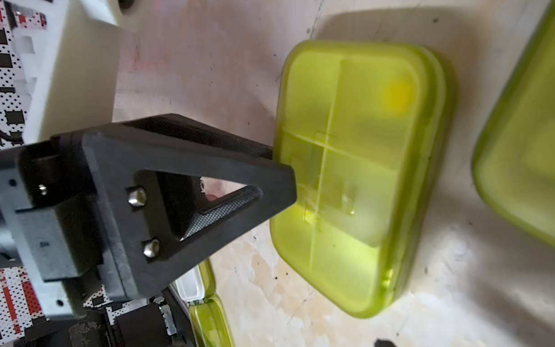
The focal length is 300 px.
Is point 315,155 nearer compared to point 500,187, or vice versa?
point 500,187

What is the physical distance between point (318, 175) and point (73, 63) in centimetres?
10.8

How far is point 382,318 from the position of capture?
0.443ft

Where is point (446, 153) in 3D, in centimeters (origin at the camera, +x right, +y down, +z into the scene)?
(5.8, -0.6, 10.6)

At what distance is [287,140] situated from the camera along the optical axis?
13.7 cm

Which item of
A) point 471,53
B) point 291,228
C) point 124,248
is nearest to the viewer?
point 471,53

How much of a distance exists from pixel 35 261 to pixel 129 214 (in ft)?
0.118

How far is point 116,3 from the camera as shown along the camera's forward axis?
127mm

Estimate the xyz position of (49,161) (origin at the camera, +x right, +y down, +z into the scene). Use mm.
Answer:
(-82, -4, 110)

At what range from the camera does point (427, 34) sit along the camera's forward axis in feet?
0.353

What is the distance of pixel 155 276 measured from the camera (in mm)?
126

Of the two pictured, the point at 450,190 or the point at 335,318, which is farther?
the point at 335,318

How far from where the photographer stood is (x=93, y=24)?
0.425 ft

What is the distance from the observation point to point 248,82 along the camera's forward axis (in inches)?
7.67

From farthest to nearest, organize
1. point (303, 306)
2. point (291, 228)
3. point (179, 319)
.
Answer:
point (179, 319), point (303, 306), point (291, 228)

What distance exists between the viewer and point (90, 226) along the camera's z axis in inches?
4.71

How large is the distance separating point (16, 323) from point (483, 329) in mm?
761

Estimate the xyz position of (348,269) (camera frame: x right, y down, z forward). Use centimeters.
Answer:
(2.8, 3.5, 11.7)

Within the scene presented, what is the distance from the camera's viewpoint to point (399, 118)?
0.096m

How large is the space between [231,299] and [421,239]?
7.32 inches

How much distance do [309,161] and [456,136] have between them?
0.053 m

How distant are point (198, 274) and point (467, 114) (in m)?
0.242

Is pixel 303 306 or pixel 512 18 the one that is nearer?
pixel 512 18
